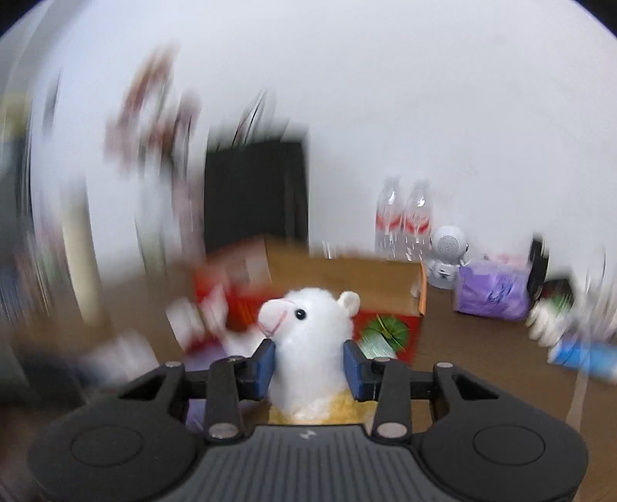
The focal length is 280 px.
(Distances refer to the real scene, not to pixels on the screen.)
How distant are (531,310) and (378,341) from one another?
0.363 m

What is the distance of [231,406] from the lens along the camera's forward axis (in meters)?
0.067

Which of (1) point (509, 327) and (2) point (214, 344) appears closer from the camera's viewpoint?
(2) point (214, 344)

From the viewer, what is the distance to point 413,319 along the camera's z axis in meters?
0.304

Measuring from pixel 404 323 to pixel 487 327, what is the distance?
212 millimetres

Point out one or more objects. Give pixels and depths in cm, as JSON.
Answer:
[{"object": "white plush alpaca", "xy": [312, 332], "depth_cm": 12.8}]

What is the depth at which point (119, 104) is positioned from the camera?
0.867 meters

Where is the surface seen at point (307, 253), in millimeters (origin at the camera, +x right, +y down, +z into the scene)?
(0, -51, 574)

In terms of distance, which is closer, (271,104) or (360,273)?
(360,273)

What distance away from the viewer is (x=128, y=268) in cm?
64.7

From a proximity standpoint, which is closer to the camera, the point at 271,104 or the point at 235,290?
the point at 235,290

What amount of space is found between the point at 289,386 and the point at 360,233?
0.603m

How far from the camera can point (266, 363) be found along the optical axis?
0.111 meters

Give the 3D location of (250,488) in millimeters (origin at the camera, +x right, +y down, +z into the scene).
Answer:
(-10, 37, 40)

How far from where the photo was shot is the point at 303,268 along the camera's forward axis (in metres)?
0.586

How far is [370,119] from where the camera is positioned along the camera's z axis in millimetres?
583

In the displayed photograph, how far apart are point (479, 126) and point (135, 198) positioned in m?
1.181

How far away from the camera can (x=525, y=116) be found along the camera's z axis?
0.428 metres
